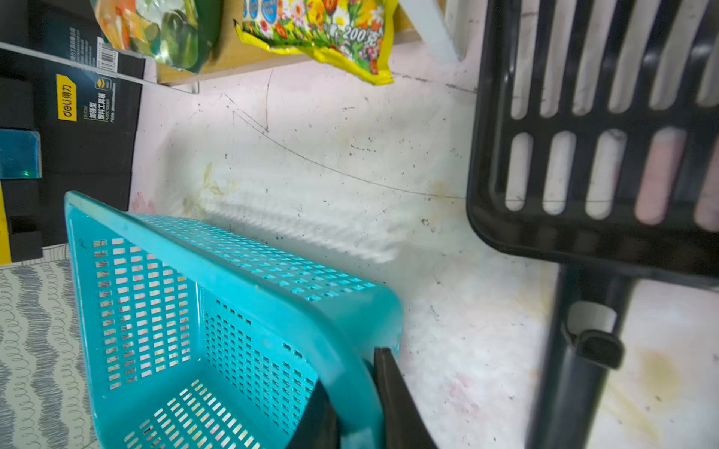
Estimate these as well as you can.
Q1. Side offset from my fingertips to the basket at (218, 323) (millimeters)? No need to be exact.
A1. Best guess: 153mm to the left.

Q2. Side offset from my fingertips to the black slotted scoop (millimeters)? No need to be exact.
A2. Best guess: 101mm to the right.

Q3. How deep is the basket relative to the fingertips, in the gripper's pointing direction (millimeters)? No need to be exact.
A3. About 136mm.

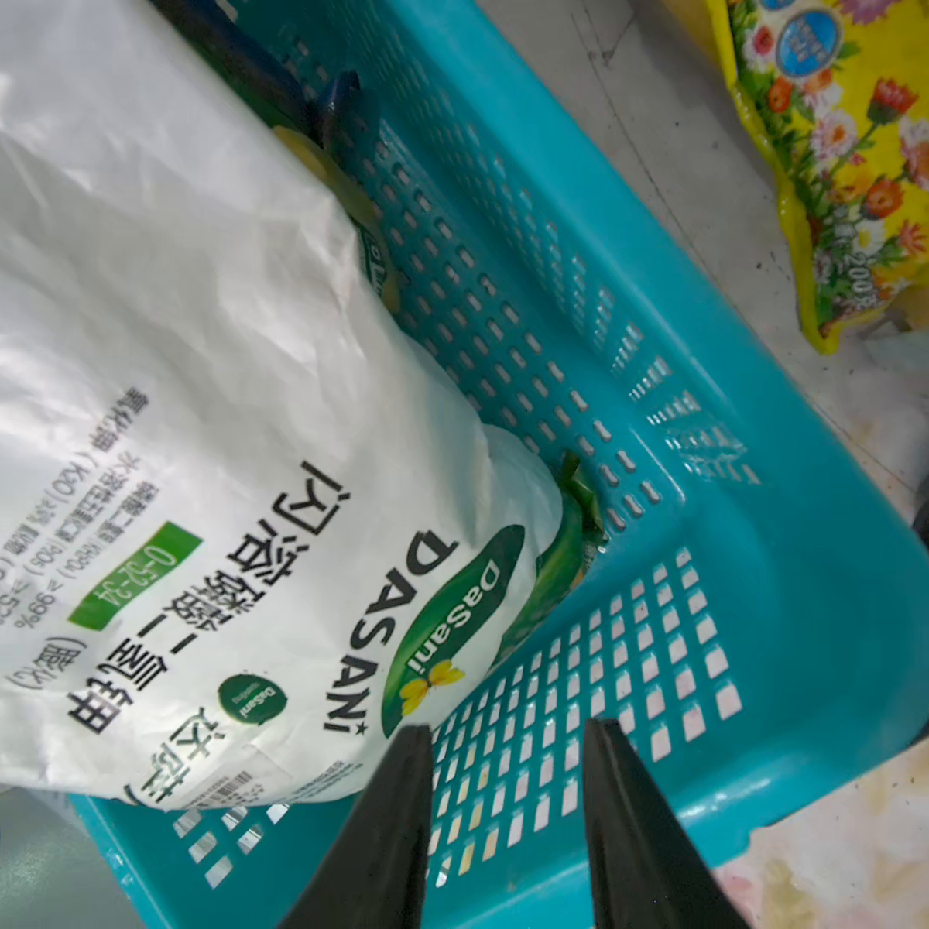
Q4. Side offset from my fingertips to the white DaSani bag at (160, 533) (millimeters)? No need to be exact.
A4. Best guess: 75mm to the left.

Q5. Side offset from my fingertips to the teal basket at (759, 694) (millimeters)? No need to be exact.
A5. Best guess: 61mm to the right.

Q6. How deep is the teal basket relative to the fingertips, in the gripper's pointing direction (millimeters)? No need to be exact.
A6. About 25mm.

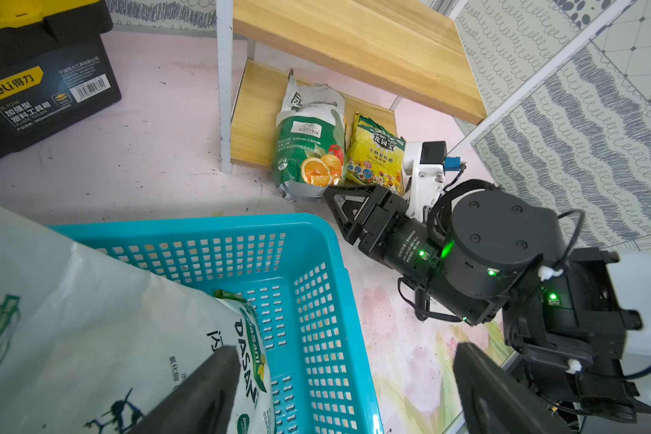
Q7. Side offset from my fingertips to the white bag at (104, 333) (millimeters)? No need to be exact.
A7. Best guess: 118mm to the left.

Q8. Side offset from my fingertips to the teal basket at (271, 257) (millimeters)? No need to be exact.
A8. Best guess: 90mm to the left.

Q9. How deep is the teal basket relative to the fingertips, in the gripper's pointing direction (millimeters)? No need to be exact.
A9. About 182mm.

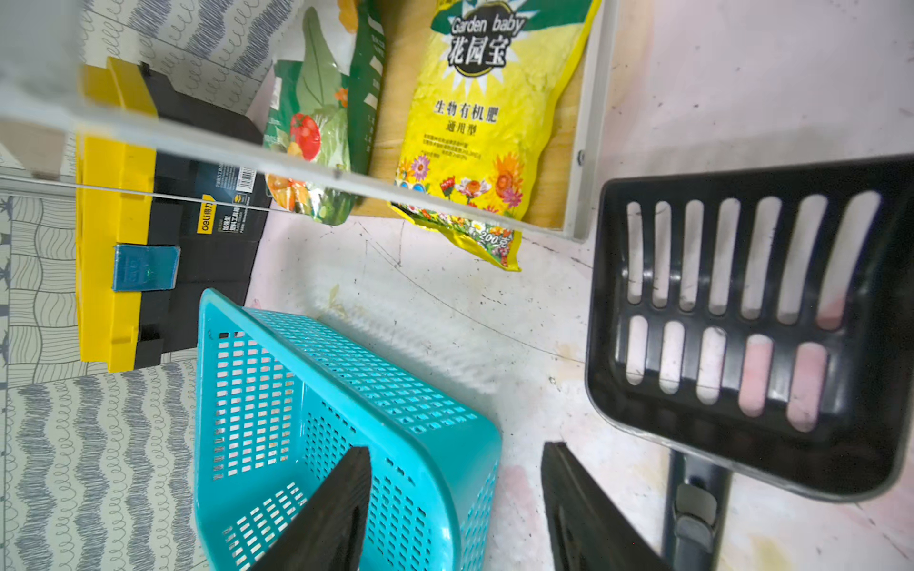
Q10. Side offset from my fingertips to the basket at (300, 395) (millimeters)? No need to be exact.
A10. Best guess: 188mm to the left.

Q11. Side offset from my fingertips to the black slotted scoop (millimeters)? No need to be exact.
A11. Best guess: 139mm to the right.

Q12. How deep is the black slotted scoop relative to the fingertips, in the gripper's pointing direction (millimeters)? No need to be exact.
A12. About 48mm.

